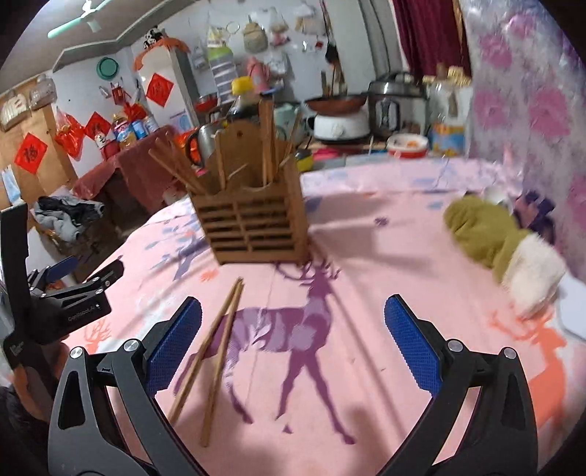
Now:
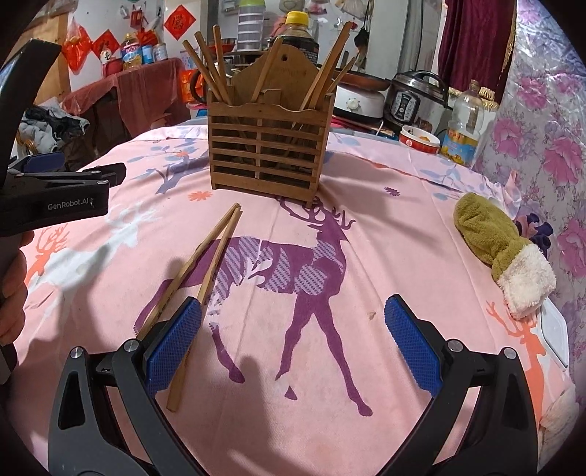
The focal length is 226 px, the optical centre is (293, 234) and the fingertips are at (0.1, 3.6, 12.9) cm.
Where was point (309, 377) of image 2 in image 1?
[302, 416]
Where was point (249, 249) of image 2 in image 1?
[251, 318]
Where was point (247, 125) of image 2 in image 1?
[226, 209]
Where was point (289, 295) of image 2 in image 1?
[285, 353]
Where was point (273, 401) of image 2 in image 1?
[274, 435]
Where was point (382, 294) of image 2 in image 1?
[366, 337]
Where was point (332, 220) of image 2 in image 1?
[320, 275]
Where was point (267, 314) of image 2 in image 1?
[268, 371]
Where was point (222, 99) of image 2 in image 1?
[199, 191]
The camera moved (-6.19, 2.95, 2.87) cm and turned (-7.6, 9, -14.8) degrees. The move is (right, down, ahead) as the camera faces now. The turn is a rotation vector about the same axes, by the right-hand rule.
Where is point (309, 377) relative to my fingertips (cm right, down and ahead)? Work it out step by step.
Match in image 1: (302, 416)
Lens distortion: too large to triangulate
Depth ≈ 12.4 cm
Right of the camera ≈ 1.0 cm
Down from the camera ≈ 9.3 cm
From the fingertips = (right, down, depth) − fingertips = (1.0, 9.3, 12.4) − (0.1, 3.6, 12.9) = (0.9, 5.7, -0.5) cm
Would the fingertips close on that exact spot? no
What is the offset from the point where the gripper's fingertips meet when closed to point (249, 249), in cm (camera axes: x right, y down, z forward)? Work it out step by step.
Match in image 1: (251, 318)
Lens distortion: too large to triangulate
Depth ≈ 20.8 cm
Right of the camera = (x − centre x) × depth / focal length = (249 − 293) × 20.8 / 226 = -4.0 cm
Down from the camera = (y − centre y) × depth / focal length = (249 − 234) × 20.8 / 226 = 1.4 cm
From the fingertips = (right, down, depth) − fingertips = (-4.0, 1.4, 20.8) − (0.1, 3.6, 12.9) = (-4.1, -2.2, 7.9) cm
Would the fingertips close on that exact spot? no
